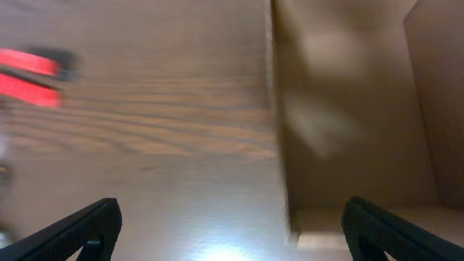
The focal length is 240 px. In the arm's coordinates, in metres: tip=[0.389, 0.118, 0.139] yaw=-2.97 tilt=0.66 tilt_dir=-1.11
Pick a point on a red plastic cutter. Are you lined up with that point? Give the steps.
Red plastic cutter: at (23, 90)
Going straight down, the gripper lands at: (261, 193)
Offset right in the image ~ -0.322 m
Offset up in the image ~ 0.130 m
Image right, in the arm's axes = (cos(yaw), sin(yaw)) = (cos(-2.97), sin(-2.97)) = (-0.985, -0.171)
Image up, in the arm's axes = (-sin(yaw), cos(yaw)) = (0.171, -0.985)
Move = offset right * image right + offset up * image up = -0.322 * (-0.985, -0.171) + 0.130 * (0.171, -0.985) = (0.339, -0.073) m
New position = tip + move = (0.389, 0.118) + (0.339, -0.073) = (0.728, 0.045) m
Length of the move = sqrt(0.339**2 + (-0.073)**2) = 0.347 m
Lined up (within 0.02 m)? 0.347 >= 0.02, so no
